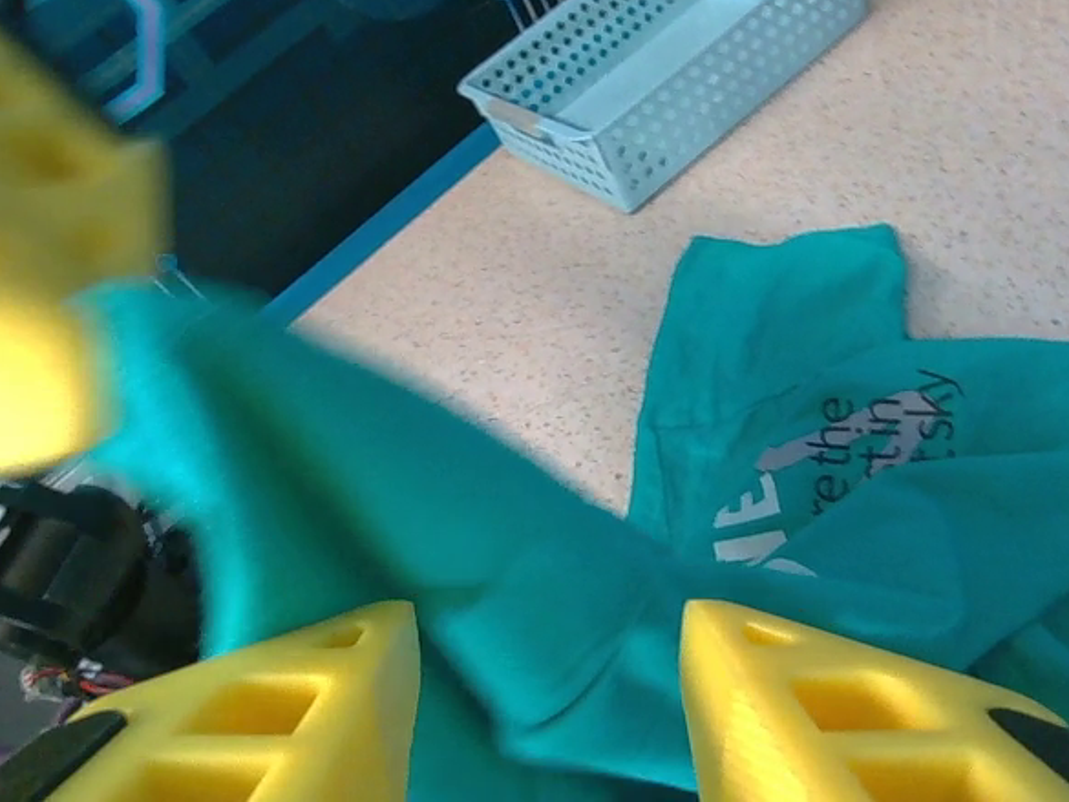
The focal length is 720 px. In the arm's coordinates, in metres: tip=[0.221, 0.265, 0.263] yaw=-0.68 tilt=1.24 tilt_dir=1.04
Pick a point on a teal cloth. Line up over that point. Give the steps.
Teal cloth: at (335, 492)
Going straight down, the gripper lands at: (582, 668)
Offset right in the image ≈ -0.013 m
Offset up in the image ≈ 0.007 m
Image right, in the arm's axes = (cos(yaw), sin(yaw)) = (cos(-0.68), sin(-0.68)) = (0.778, -0.629)
Image up, in the arm's axes = (-sin(yaw), cos(yaw)) = (0.629, 0.778)
Move = offset right · image right + offset up · image up = -0.013 · (0.778, -0.629) + 0.007 · (0.629, 0.778) = (-0.006, 0.014) m
Target = tip + move = (0.221, 0.265) + (-0.006, 0.014) = (0.215, 0.279) m
Distance to move = √((-0.006)² + 0.014²) = 0.015 m
Lined up before moving (within 0.02 m)? 0.015 < 0.02, so yes
